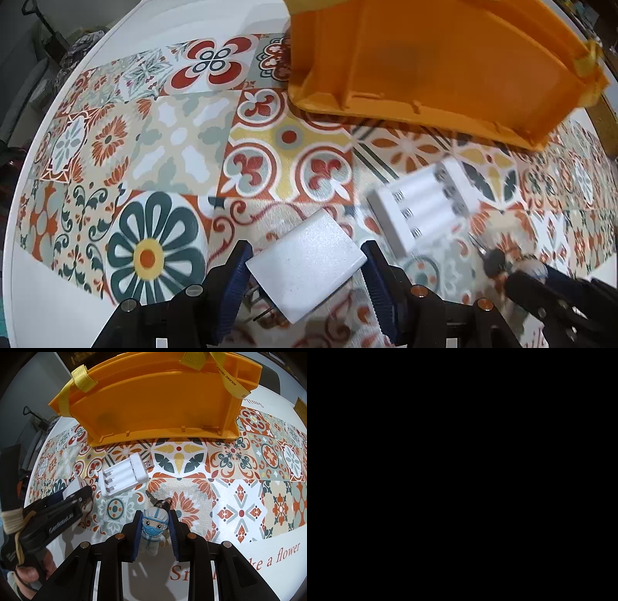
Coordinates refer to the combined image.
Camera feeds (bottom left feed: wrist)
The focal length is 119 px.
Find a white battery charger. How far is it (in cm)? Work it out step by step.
Pixel: (124, 475)
Edge pixels: (99, 485), (153, 461)
Size in pixels = sqrt((153 - 99)**2 + (485 - 461)**2) = 59 px
Actual size ~ 9.0 cm
Distance = focal length * actual size / size in pixels = 119 * 9.0 / 59 = 18.2 cm
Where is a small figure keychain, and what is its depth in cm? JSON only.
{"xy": [153, 531], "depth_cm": 10.1}
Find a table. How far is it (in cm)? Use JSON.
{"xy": [249, 486], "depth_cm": 13.6}
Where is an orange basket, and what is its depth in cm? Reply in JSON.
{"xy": [153, 401], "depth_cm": 12.5}
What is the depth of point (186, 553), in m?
0.06
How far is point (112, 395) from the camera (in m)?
0.11
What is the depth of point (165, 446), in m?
0.19
